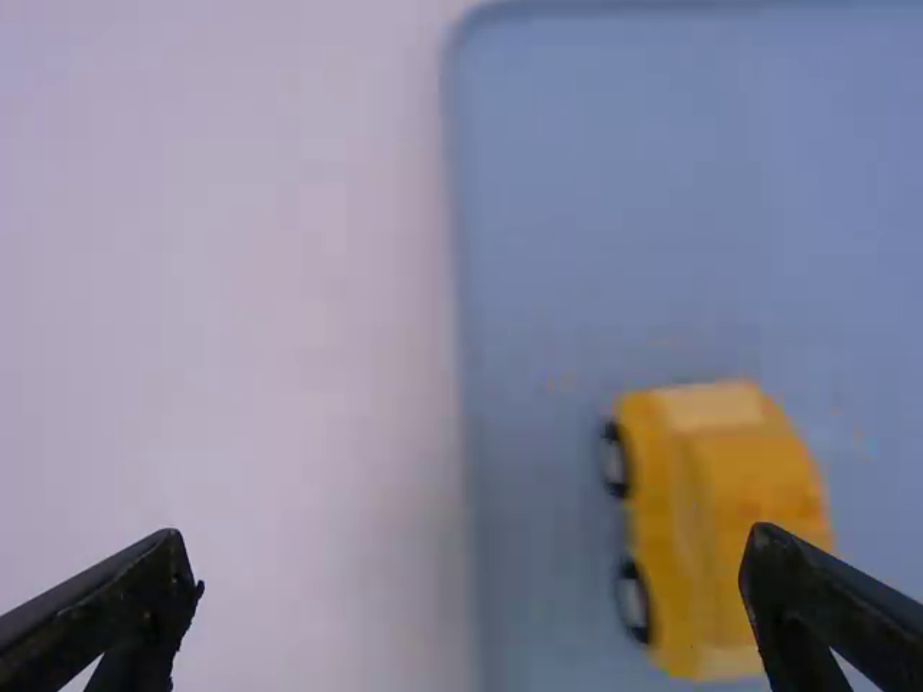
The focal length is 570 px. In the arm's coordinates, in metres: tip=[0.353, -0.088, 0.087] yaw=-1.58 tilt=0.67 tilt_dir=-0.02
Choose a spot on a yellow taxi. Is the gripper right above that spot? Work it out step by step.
Yellow taxi: pixel (700, 512)
Going straight down, the gripper lands at: (465, 514)
Gap right in the picture ≈ 0.069 m
Gap up in the picture ≈ 0.003 m
Picture right, in the arm's axes = (cos(yaw), sin(yaw)) = (cos(-1.58), sin(-1.58)) = (-0.009, -1.000)
Picture up, in the arm's axes = (-sin(yaw), cos(yaw)) = (1.000, -0.009)
Move = gap right × picture right + gap up × picture up = 0.069 × (-0.009, -1.000) + 0.003 × (1.000, -0.009) = (0.002, -0.069) m
Target = tip + move = (0.353, -0.088) + (0.002, -0.069) = (0.355, -0.157) m
Distance to move = √(0.002² + (-0.069)²) = 0.069 m
Lined up (within 0.02 m)? 0.069 ≥ 0.02, so no
